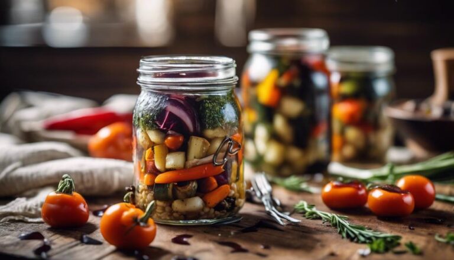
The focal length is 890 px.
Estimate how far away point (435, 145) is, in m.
0.946
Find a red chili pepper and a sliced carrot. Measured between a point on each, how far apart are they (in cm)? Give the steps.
Red chili pepper: at (85, 121), depth ≈ 98.0 cm
Sliced carrot: at (189, 173), depth ≈ 70.6 cm
Difference across the image ≈ 13.3 cm
Depth difference = 98.0 - 70.6 = 27.4 cm
Total distance = √(difference across the image² + depth difference²) = √(13.3² + 27.4²) = 30.5 cm
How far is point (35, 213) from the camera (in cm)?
75.7
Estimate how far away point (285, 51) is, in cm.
89.3
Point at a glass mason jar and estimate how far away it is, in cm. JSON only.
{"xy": [188, 140], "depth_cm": 70.6}
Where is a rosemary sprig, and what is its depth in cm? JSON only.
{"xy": [351, 228], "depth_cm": 70.5}
